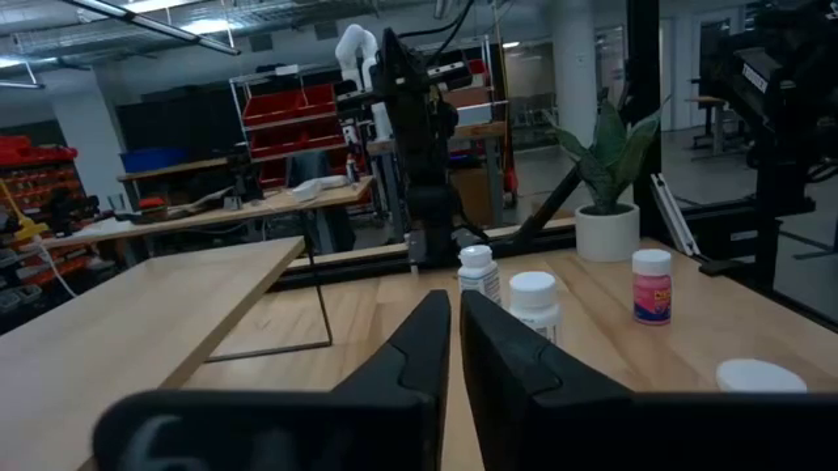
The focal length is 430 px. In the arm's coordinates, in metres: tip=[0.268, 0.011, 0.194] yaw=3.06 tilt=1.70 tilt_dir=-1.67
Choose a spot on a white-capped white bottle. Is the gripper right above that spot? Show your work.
White-capped white bottle: pixel (478, 276)
Where the gripper would land: below the picture
Offset right in the picture ≈ 0.042 m
Offset up in the picture ≈ 0.410 m
Picture right, in the arm's axes = (cos(yaw), sin(yaw)) = (cos(3.06), sin(3.06)) = (-0.997, 0.082)
Picture up, in the arm's axes = (-sin(yaw), cos(yaw)) = (-0.082, -0.997)
Move = offset right × picture right + offset up × picture up = 0.042 × (-0.997, 0.082) + 0.410 × (-0.082, -0.997) = (-0.075, -0.405) m
New position = tip + move = (0.268, 0.011) + (-0.075, -0.405) = (0.193, -0.394) m
Distance to move = √((-0.075)² + (-0.405)²) = 0.412 m
Lined up (within 0.02 m)? 0.412 ≥ 0.02, so no
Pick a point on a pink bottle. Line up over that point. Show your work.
Pink bottle: pixel (650, 261)
Where the gripper would land: below the picture
Offset right in the picture ≈ 0.219 m
Offset up in the picture ≈ 0.332 m
Picture right, in the arm's axes = (cos(yaw), sin(yaw)) = (cos(3.06), sin(3.06)) = (-0.997, 0.082)
Picture up, in the arm's axes = (-sin(yaw), cos(yaw)) = (-0.082, -0.997)
Move = offset right × picture right + offset up × picture up = 0.219 × (-0.997, 0.082) + 0.332 × (-0.082, -0.997) = (-0.246, -0.313) m
New position = tip + move = (0.268, 0.011) + (-0.246, -0.313) = (0.022, -0.302) m
Distance to move = √((-0.246)² + (-0.313)²) = 0.398 m
Lined up to begin with (within 0.02 m)? 0.398 ≥ 0.02, so no
